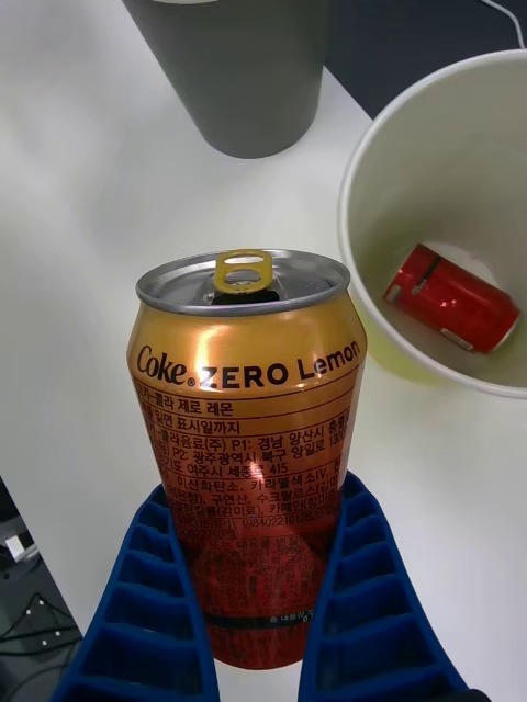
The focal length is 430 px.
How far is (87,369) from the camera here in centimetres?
51.2

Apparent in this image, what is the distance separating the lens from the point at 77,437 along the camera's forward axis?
498mm

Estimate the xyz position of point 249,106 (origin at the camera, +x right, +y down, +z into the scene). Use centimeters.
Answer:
(-0.9, -24.2, 41.8)

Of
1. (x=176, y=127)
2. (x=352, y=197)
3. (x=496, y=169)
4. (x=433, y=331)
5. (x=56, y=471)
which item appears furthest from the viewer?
(x=176, y=127)

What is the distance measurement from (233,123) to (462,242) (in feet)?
0.887

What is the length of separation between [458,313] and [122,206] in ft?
1.362

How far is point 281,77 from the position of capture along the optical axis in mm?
387

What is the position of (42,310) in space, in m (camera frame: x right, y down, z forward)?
(-0.270, -0.054, 0.533)

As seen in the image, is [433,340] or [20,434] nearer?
[433,340]

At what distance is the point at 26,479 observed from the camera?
0.497 meters

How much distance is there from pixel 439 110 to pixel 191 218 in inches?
12.57

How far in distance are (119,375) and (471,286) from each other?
389 millimetres

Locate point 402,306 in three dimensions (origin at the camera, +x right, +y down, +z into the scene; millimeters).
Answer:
(146, -49, 440)

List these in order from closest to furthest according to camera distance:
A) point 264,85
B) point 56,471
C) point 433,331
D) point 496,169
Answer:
point 496,169 → point 264,85 → point 433,331 → point 56,471

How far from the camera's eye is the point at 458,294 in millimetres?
403

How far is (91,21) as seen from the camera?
0.599 m

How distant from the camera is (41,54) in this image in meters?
0.604

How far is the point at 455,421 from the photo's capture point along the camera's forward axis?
44.6 cm

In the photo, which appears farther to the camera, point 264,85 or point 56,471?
point 56,471

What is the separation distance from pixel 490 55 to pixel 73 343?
479 mm

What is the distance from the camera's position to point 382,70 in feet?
1.706

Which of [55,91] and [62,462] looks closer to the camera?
[62,462]

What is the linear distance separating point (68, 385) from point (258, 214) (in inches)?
11.98
